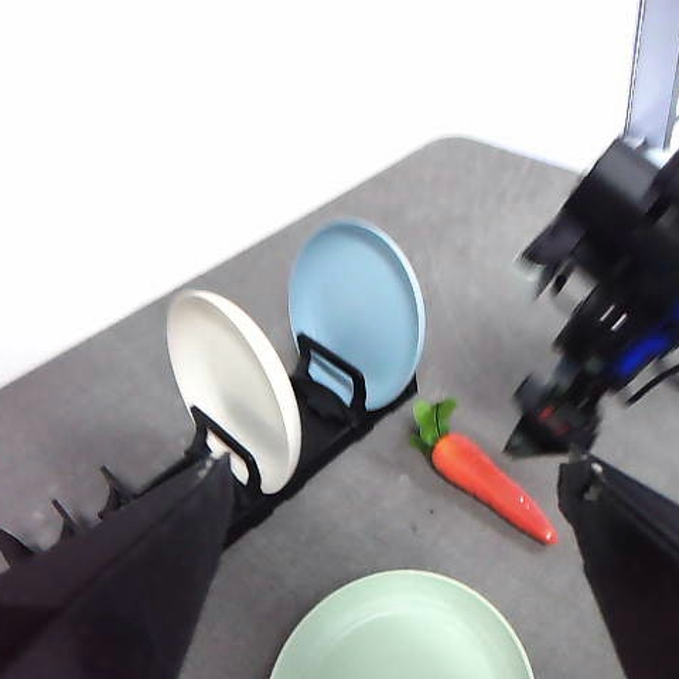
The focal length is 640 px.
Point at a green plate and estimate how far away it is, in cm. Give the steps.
Position in the image: (401, 635)
Edges: (297, 624), (508, 624)
Span in pixels = 508 - 297 = 211 px
Real span: about 17.1 cm
Depth = focal length * real span / span in pixels = 640 * 17.1 / 211 = 51.9 cm
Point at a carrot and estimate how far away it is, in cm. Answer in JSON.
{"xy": [490, 484], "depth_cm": 60.7}
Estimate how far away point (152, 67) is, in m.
0.77
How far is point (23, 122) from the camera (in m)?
0.70
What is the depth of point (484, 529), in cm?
60.1
